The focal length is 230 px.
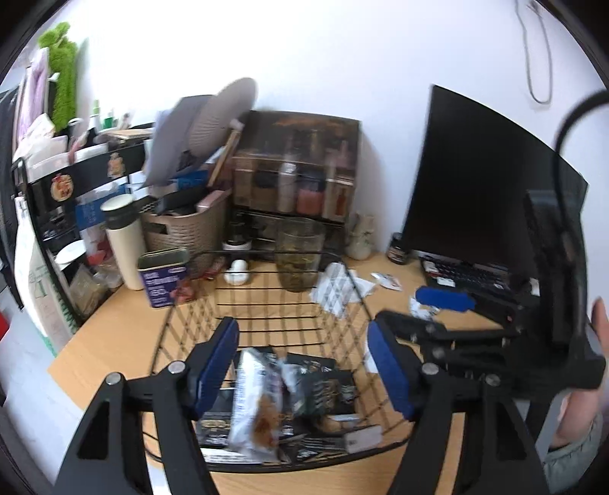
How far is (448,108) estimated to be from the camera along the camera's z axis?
0.915 ft

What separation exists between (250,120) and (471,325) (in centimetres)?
63.3

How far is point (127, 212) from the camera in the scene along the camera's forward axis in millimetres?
305

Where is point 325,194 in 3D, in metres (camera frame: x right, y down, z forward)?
(0.044, -0.122, 0.424)

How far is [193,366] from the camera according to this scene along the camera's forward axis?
7.5 cm

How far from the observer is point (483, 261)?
41.0 centimetres

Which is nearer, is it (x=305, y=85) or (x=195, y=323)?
(x=195, y=323)

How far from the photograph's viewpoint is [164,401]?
0.178 ft

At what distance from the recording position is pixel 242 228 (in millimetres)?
442

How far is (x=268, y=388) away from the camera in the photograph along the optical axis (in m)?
0.198

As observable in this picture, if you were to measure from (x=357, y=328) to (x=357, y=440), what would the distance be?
0.224m

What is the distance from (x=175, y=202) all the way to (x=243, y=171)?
0.145 meters

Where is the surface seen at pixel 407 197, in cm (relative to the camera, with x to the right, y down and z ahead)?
(26.5, -15.5, 53.0)

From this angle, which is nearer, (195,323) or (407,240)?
(195,323)

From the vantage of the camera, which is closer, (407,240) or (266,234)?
(407,240)

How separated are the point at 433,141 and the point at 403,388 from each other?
15.81 inches

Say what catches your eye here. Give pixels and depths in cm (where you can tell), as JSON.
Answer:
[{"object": "black wire basket", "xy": [267, 301]}, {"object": "white-and-brown wrapper", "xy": [255, 396], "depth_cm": 17.8}]

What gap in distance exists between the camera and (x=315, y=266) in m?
0.424
